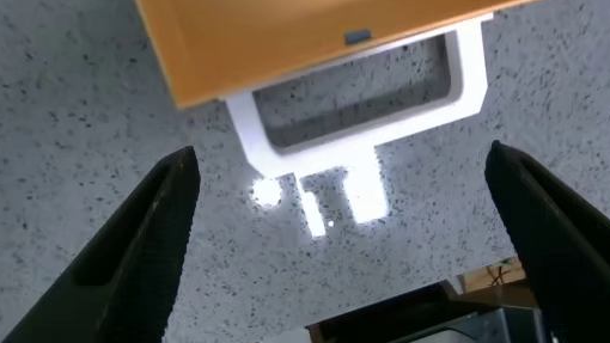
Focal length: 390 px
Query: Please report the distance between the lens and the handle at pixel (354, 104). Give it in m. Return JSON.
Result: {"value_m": 0.251}
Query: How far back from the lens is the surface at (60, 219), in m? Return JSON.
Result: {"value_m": 0.248}
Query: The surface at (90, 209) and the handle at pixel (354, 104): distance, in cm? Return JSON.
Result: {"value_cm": 18.3}
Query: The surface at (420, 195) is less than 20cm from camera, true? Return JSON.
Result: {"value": false}
